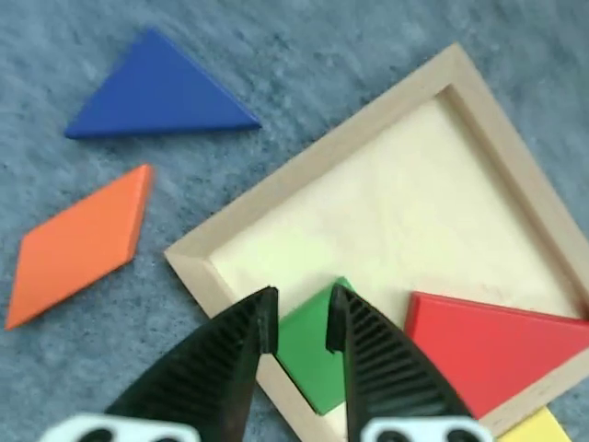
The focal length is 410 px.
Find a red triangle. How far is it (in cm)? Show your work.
Position in the image: (488, 341)
Edge pixels: (483, 417), (501, 308)
Size in the image = sqrt((501 - 483)^2 + (417 - 308)^2) = 110 px
True size: about 3.9 cm
Depth = focal length * true size / size in the image = 410 * 3.9 / 110 = 14.5 cm
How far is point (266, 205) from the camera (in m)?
0.14
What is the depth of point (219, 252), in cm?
14.8
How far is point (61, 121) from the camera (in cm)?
14.5
